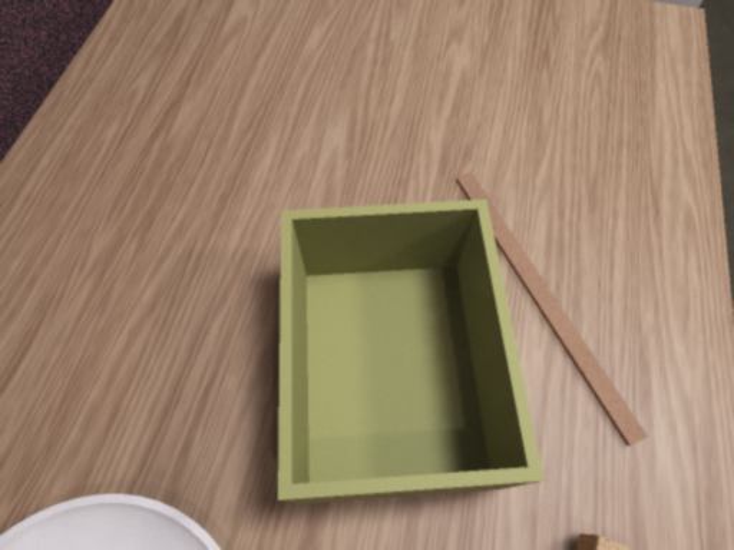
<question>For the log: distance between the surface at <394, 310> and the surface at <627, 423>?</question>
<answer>17.9 centimetres.</answer>
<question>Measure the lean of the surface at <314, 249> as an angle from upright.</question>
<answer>0°.</answer>
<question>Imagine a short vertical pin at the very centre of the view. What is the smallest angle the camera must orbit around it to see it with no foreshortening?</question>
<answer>64°.</answer>
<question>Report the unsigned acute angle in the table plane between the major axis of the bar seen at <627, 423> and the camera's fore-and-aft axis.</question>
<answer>24°.</answer>
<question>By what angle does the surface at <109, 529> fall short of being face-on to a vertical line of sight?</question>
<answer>31°.</answer>
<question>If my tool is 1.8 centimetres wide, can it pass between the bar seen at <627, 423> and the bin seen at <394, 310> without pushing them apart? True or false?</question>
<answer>True.</answer>
